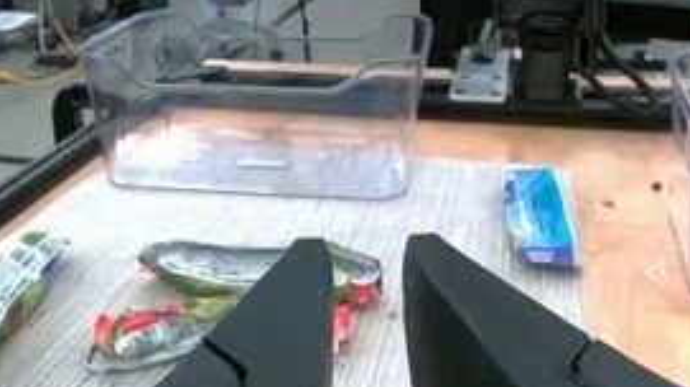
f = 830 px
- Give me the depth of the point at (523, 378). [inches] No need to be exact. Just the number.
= 3
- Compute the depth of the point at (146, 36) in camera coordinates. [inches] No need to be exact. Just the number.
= 25
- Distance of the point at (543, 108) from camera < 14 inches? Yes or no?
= no
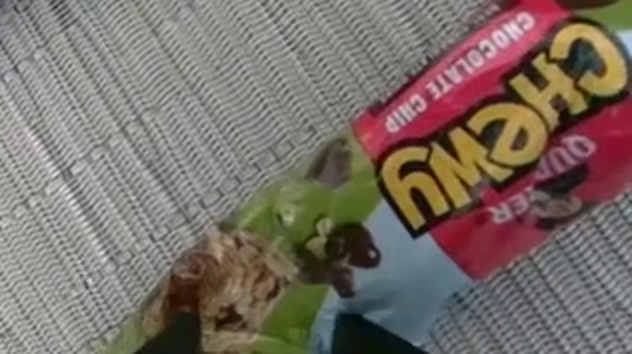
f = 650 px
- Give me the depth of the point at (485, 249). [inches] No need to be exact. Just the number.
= 4
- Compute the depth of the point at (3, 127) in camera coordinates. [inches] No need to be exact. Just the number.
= 5
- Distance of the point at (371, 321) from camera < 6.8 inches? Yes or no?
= yes
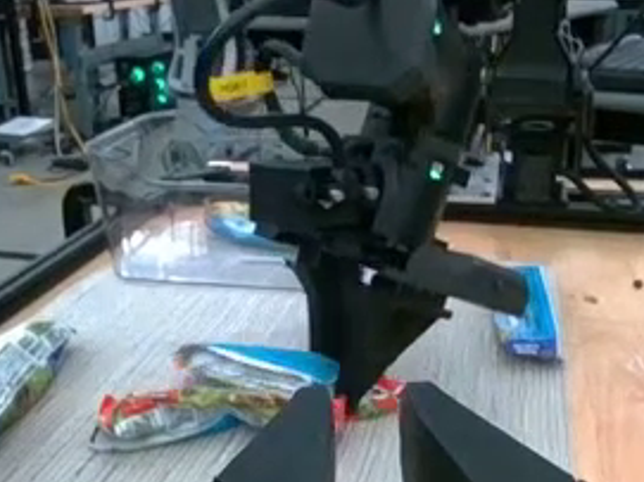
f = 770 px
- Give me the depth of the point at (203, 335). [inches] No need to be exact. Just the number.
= 20
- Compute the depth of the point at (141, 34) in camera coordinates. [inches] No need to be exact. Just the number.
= 182
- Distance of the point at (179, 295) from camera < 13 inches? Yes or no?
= no
